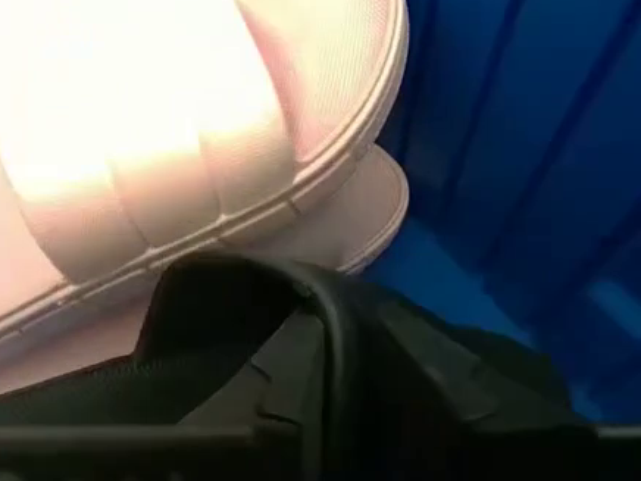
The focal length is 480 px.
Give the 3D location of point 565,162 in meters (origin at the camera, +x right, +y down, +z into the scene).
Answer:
(0.077, -0.024, 0.151)

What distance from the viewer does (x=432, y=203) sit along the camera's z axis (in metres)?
0.23

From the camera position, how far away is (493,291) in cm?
21.6

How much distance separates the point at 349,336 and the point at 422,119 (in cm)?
13.7

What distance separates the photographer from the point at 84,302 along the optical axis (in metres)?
0.14

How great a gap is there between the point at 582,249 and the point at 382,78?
0.289ft

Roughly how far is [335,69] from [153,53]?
0.05 metres

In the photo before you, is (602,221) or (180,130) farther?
(602,221)

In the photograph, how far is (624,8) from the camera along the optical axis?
0.378 ft

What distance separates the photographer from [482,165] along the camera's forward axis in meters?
0.18

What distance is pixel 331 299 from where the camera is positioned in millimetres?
93

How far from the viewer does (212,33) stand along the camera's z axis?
134 millimetres

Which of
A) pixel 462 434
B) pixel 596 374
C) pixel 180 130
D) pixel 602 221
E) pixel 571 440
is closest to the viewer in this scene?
pixel 571 440

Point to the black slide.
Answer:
(237,330)

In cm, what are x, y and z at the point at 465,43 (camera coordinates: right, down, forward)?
(4.9, -6.7, 16.2)

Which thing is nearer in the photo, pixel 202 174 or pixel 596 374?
pixel 202 174

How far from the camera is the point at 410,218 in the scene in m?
0.24

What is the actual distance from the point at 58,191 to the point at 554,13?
138 mm
